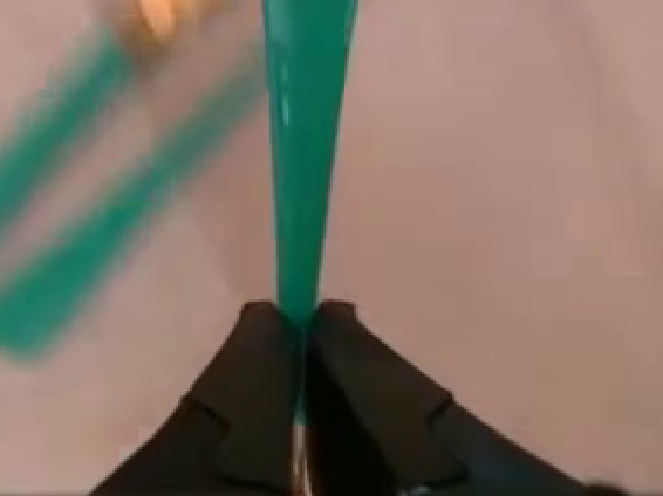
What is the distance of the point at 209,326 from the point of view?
179 mm

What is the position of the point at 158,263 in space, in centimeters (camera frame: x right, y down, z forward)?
(-4.0, 0.4, 17.4)

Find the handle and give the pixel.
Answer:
(298, 267)

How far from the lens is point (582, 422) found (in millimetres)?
198

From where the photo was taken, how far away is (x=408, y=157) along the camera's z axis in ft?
0.574

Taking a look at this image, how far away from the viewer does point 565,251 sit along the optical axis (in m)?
0.185

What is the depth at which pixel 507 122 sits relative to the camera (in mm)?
176

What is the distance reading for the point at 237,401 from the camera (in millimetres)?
74

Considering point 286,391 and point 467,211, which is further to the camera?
point 467,211

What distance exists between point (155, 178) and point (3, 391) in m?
0.065

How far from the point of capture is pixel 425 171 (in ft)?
0.578

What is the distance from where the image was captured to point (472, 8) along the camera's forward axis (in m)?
0.168

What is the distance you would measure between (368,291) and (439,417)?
0.109 metres

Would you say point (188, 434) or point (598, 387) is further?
point (598, 387)

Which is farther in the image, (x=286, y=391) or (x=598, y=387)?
(x=598, y=387)

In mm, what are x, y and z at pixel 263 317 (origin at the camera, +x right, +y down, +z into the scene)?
(-9, 9, 99)

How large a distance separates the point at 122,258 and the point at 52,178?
0.024 meters

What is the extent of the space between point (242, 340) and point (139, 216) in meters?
0.089
